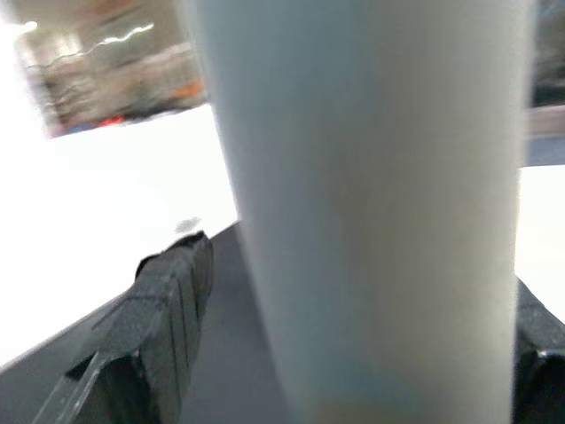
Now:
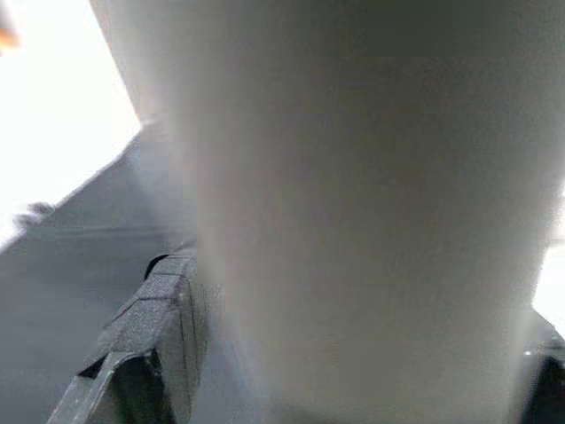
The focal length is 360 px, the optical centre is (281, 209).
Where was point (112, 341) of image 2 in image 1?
on the gripper
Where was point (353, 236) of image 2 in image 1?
out of view
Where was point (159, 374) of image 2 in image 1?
on the gripper
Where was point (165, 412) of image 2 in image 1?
on the gripper
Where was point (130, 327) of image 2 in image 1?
on the gripper
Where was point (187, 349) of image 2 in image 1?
on the gripper
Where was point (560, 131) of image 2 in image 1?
out of view
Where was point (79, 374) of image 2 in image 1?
on the gripper
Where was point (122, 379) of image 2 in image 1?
on the gripper
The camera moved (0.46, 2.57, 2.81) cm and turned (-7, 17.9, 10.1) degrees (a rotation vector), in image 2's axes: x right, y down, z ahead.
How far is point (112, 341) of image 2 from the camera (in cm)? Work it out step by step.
Match in image 1: it moves with the camera, so can't triangulate
Estimated depth: about 6.4 cm
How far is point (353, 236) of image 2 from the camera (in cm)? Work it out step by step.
Match in image 1: out of view, so can't triangulate
Estimated depth: about 4.5 cm
